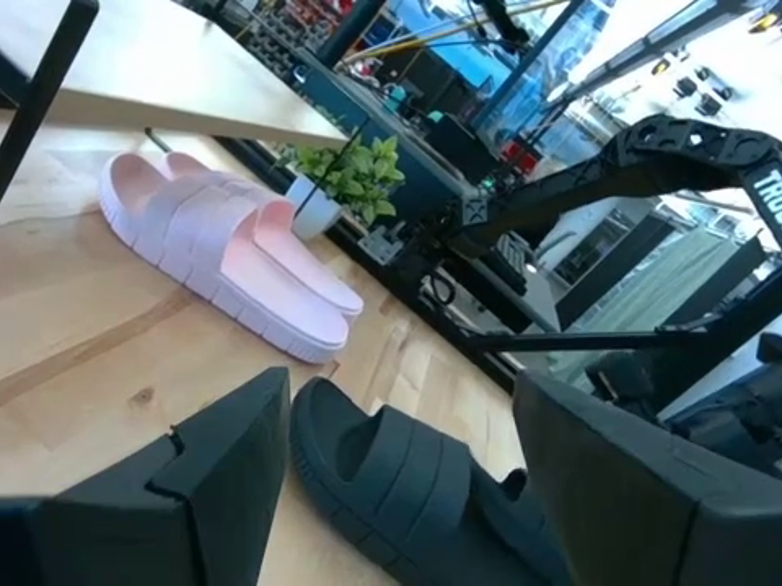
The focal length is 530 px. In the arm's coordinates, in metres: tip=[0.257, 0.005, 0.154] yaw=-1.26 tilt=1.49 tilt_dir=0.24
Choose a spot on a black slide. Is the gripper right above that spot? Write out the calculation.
Black slide: pixel (443, 523)
Where the gripper would land: below the picture
Gap right in the picture: about 0.155 m
Gap up in the picture: about 0.136 m
Picture right, in the arm's axes = (cos(yaw), sin(yaw)) = (cos(-1.26), sin(-1.26)) = (0.306, -0.952)
Picture up, in the arm's axes = (-sin(yaw), cos(yaw)) = (0.952, 0.306)
Move = gap right * picture right + gap up * picture up = 0.155 * (0.306, -0.952) + 0.136 * (0.952, 0.306) = (0.177, -0.106) m
New position = tip + move = (0.257, 0.005) + (0.177, -0.106) = (0.434, -0.101) m
Distance to move = sqrt(0.177^2 + (-0.106)^2) = 0.206 m
Lined up (within 0.02 m)? 0.206 >= 0.02, so no
